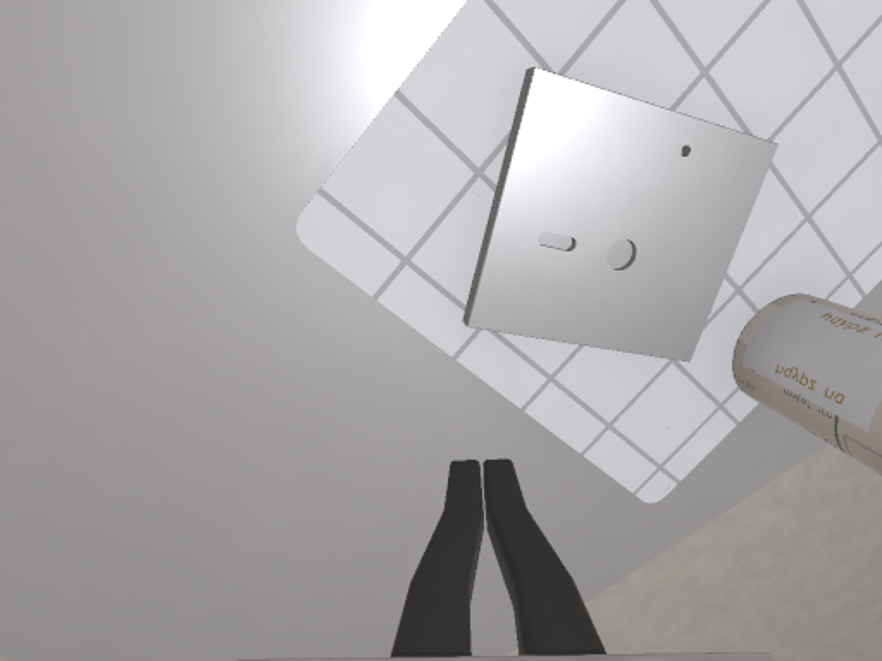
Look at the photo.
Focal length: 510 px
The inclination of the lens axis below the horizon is 67°.
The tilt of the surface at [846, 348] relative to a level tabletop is 90°.
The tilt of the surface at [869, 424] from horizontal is 90°.
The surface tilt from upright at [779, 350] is 0°.
